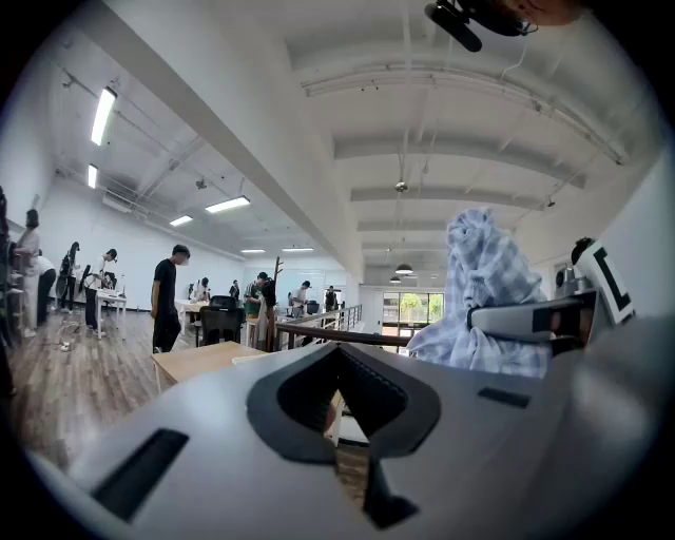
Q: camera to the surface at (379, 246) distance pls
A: 5.98 m
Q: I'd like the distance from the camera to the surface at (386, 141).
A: 2.05 m
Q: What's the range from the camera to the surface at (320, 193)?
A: 1.96 m
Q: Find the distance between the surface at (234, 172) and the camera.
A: 2.71 m
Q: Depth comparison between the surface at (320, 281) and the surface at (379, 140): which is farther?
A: the surface at (320, 281)
